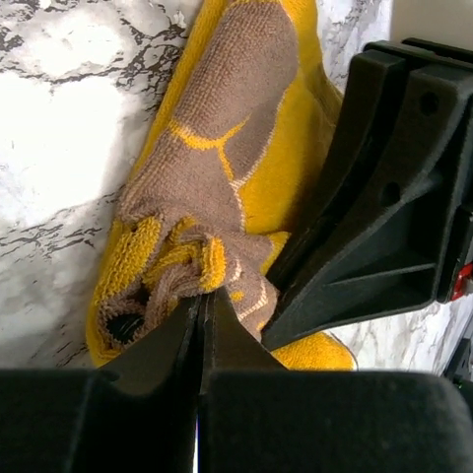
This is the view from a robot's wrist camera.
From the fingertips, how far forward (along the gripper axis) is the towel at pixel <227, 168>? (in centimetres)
about 4.4cm
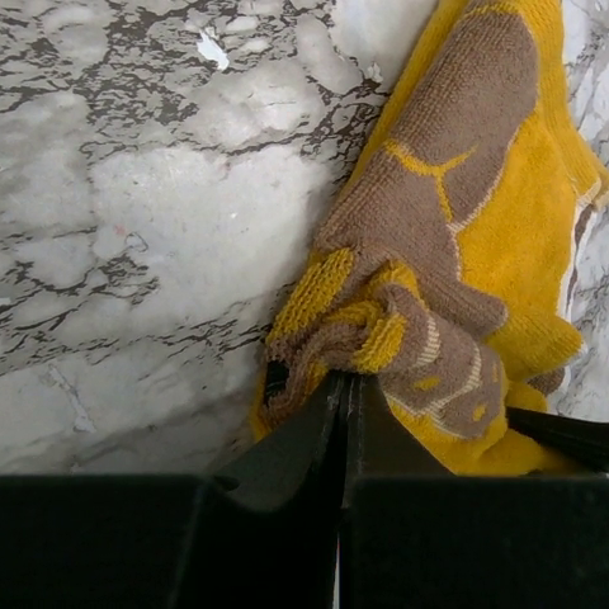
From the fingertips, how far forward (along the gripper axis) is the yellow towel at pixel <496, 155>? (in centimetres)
about 7.8cm
